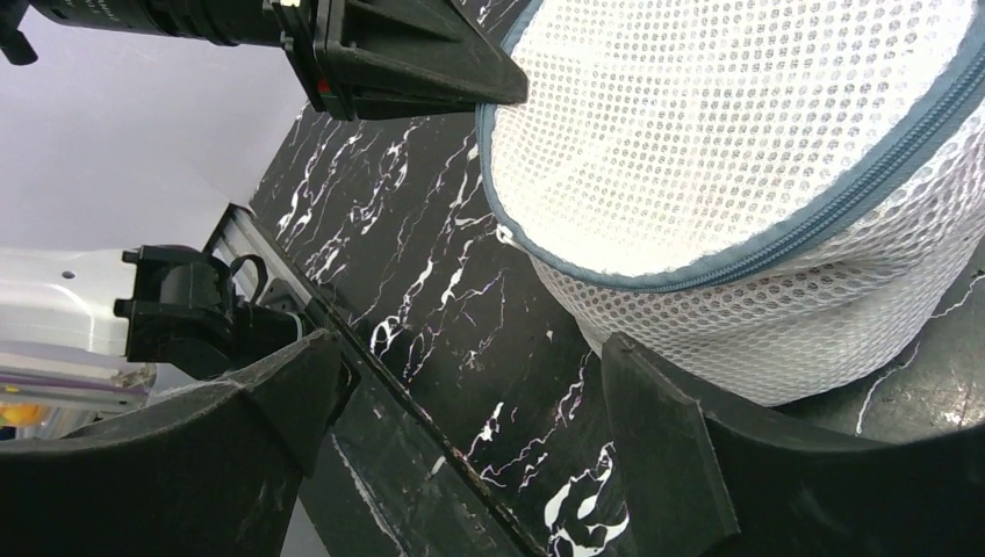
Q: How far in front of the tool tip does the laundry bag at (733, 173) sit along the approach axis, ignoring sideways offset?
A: roughly 35 mm
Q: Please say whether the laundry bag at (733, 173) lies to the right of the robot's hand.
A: yes
